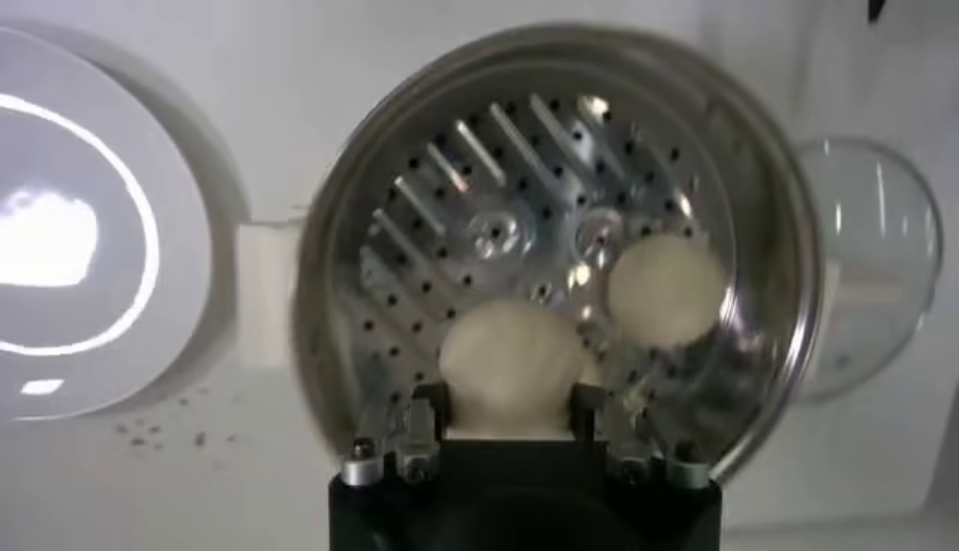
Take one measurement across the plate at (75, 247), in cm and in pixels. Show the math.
Real size ≈ 28.6 cm
Opposite edges: (105, 75), (105, 406)
Apparent size = 406 - 75 = 331 px
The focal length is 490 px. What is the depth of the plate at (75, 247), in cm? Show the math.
Distance = focal length * real size / apparent size = 490 * 28.6 / 331 = 42.3 cm
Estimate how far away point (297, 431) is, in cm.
48.7
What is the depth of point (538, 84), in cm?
30.1
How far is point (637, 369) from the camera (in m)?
0.356
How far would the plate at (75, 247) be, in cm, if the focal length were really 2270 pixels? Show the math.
Distance = focal length * real size / apparent size = 2270 * 28.6 / 331 = 196.1 cm
